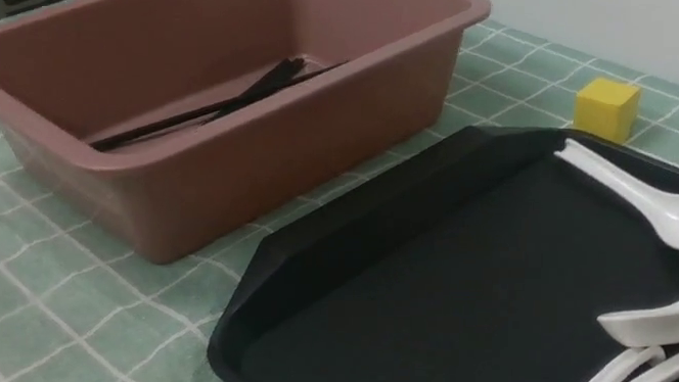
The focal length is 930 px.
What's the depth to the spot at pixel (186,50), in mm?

The camera is 742 mm from the spot at pixel (186,50).

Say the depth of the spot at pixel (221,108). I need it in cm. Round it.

Around 73 cm.

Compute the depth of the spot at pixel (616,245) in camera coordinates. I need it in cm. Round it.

About 54 cm.

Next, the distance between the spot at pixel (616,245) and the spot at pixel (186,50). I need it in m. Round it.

Approximately 0.38 m.

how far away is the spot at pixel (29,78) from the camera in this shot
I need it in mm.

Roughly 679 mm from the viewpoint.

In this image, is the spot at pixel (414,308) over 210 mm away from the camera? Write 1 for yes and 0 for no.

1

